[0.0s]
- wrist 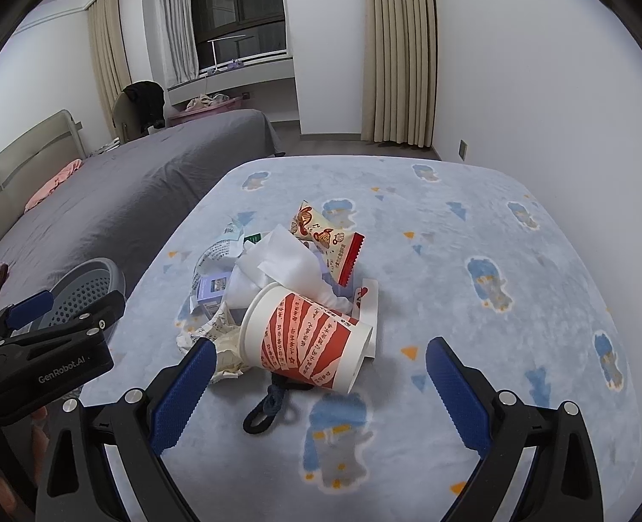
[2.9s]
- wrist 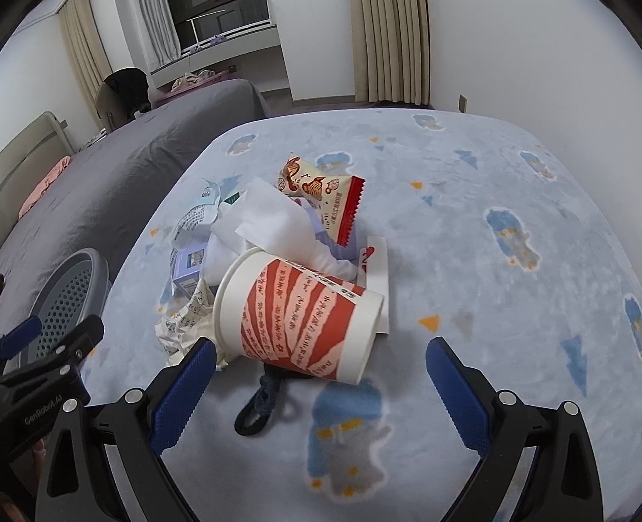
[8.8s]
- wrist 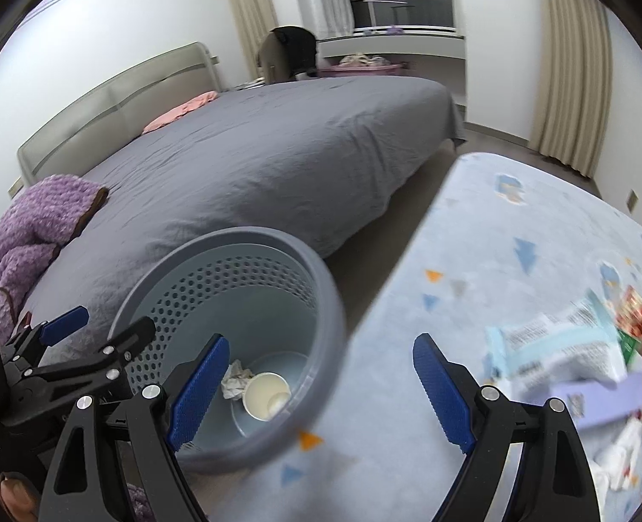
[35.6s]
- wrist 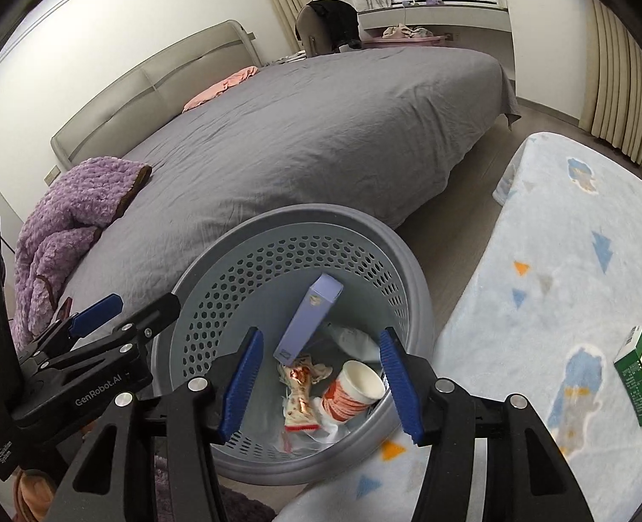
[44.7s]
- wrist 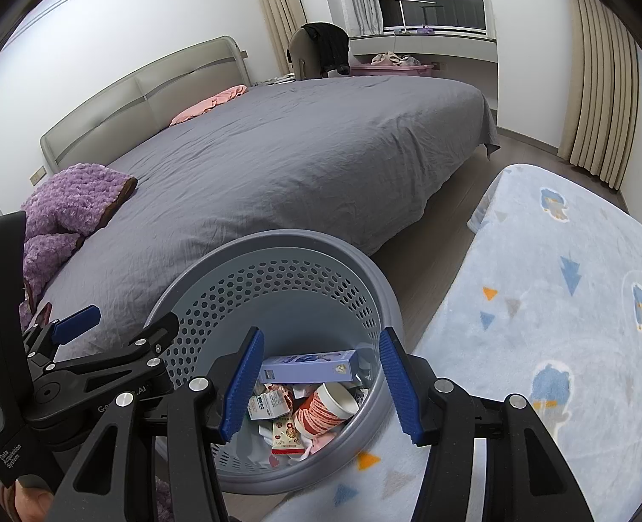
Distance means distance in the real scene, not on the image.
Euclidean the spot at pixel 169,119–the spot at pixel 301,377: 2.22 metres
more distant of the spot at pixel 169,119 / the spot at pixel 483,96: the spot at pixel 169,119
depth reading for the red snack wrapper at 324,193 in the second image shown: 0.17 metres
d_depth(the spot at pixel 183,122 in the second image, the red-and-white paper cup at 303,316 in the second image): 0.56 metres
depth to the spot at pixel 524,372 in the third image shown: 0.13 metres
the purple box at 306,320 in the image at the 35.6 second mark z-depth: 0.34 metres
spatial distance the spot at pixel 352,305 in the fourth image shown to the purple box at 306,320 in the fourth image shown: 0.07 metres
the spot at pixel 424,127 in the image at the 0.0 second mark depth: 1.63 metres
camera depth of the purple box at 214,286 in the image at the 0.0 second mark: 0.24 metres
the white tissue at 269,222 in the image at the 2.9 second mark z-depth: 0.16 metres
